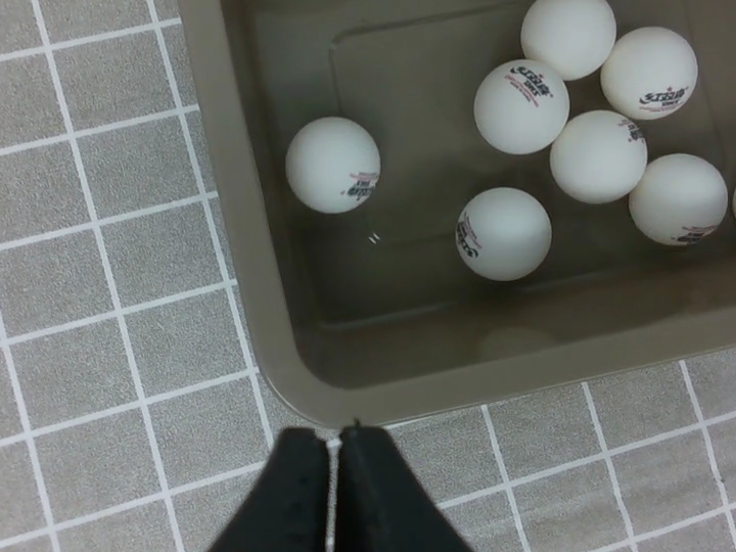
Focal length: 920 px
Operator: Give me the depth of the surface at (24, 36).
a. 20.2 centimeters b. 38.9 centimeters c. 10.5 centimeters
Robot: b
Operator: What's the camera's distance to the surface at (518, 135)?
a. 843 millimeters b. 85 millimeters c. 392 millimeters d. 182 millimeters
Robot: c
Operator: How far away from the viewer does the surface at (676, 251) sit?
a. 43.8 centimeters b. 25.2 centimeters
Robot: a
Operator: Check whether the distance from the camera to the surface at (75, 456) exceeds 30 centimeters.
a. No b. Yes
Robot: b
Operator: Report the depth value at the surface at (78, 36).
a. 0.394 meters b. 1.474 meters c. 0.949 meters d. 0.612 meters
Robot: a
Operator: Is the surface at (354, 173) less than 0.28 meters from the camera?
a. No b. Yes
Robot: a
